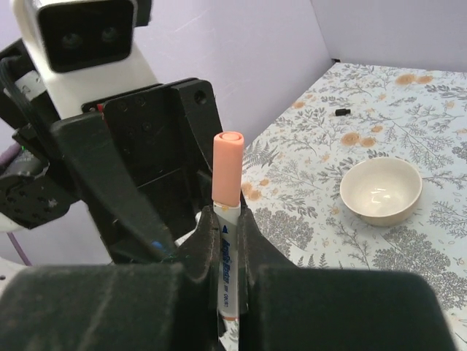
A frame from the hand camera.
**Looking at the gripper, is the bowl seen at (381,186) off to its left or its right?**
right

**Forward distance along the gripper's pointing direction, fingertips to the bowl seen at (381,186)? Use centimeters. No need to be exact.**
22

